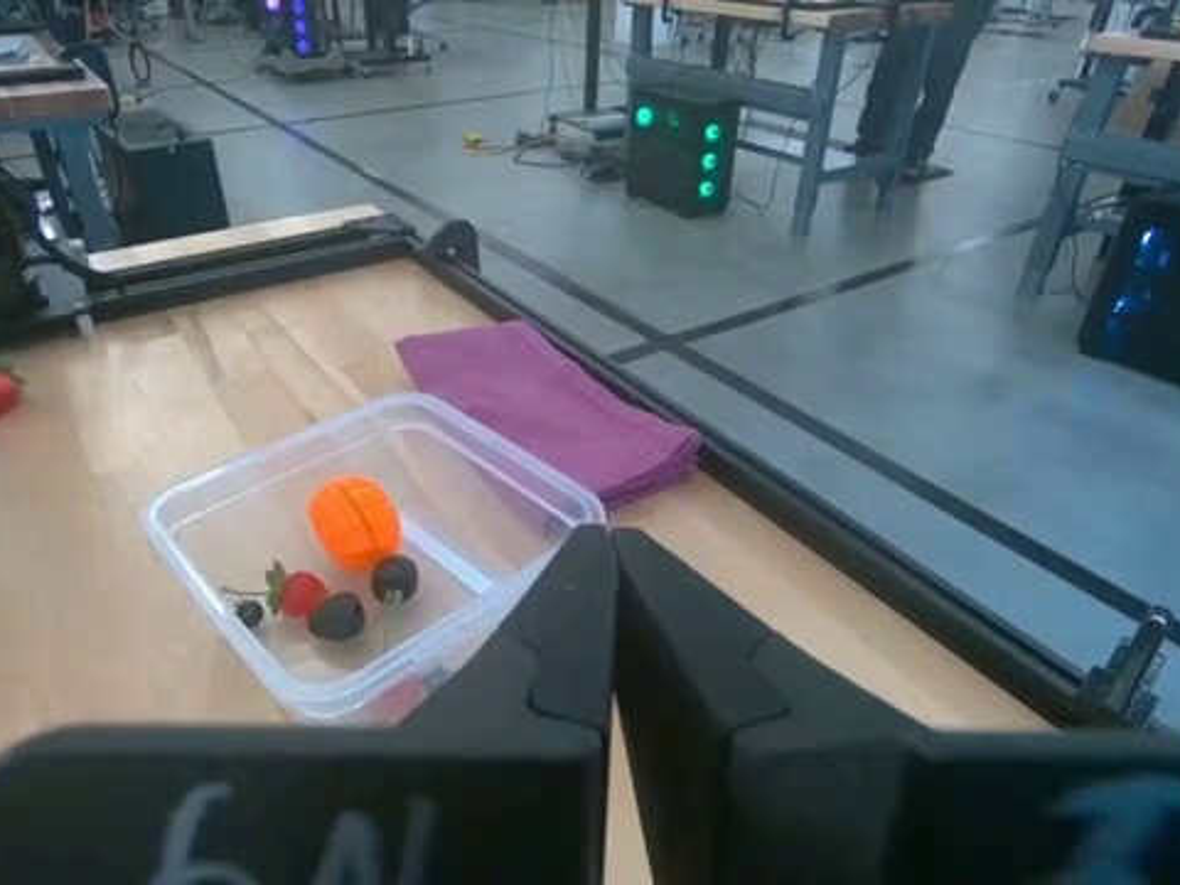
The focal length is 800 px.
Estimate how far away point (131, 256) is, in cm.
81.0
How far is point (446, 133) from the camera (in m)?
4.67
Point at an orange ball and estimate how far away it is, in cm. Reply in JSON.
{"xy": [357, 519], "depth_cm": 41.1}
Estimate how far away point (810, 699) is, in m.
0.06
